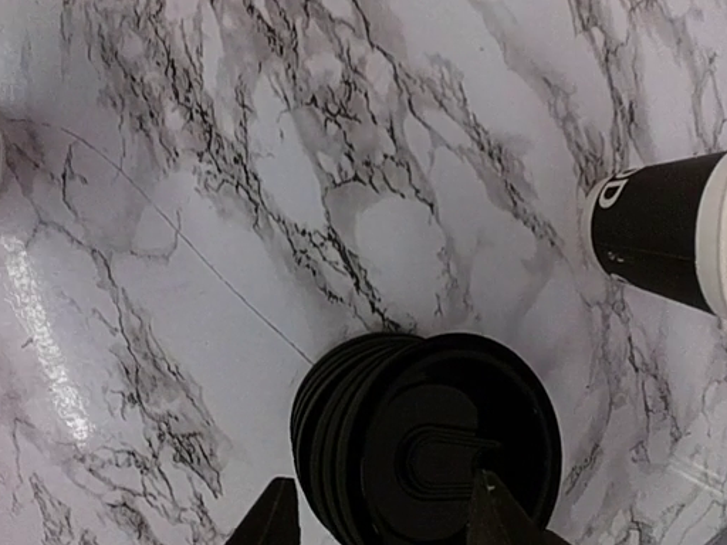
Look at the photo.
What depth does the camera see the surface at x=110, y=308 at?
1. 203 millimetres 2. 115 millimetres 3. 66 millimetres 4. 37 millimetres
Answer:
1.
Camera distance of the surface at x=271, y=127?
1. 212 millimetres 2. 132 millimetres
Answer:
1.
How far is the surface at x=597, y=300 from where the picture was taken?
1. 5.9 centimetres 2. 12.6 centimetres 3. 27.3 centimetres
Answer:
3.
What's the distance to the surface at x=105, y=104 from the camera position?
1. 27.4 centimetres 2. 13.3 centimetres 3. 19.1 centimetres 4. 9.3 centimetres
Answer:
3.
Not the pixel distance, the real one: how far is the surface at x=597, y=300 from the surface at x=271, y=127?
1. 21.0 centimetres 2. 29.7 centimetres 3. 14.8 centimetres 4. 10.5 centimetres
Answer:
1.
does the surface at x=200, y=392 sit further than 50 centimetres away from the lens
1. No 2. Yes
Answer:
1.
